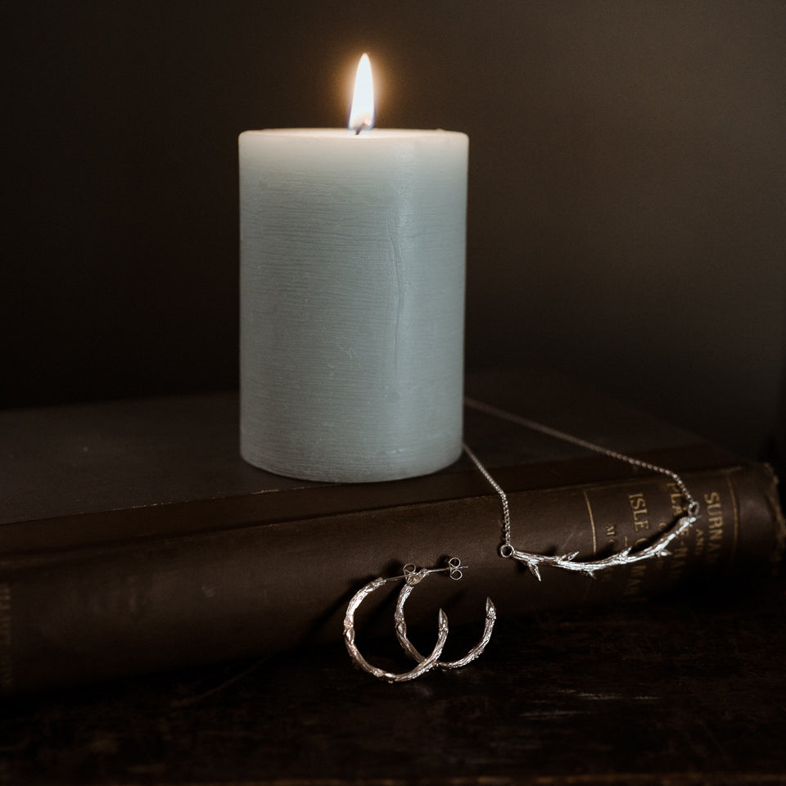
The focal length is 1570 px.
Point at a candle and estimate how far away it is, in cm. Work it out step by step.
Location: (354, 299)
Endpoints: (350, 479), (363, 63)
Size in the image = sqrt((363 - 350)**2 + (479 - 63)**2) = 416 px
Physical size ~ 12.2 cm
Distance from the camera = focal length * physical size / size in the image = 1570 * 12.2 / 416 = 46.0 cm
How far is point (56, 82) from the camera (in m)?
0.60
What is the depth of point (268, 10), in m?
0.61
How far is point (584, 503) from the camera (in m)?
0.46
